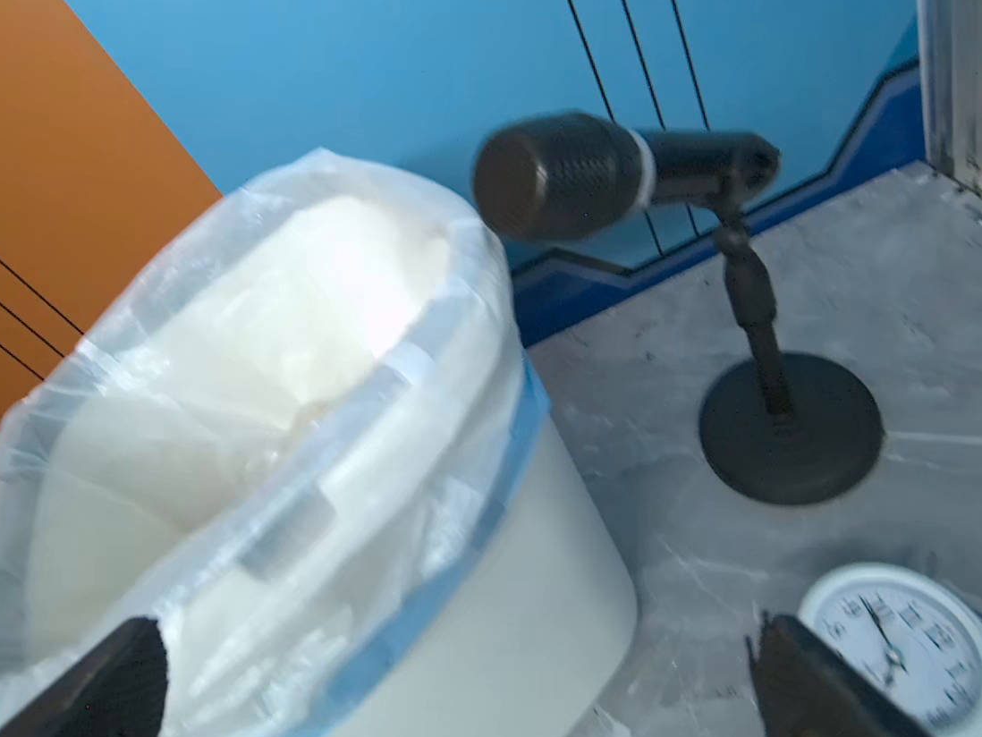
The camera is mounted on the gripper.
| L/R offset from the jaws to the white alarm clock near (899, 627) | 22.1 cm right. |
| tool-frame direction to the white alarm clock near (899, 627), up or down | Down. |
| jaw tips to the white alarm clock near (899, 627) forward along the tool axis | 13.6 cm. |
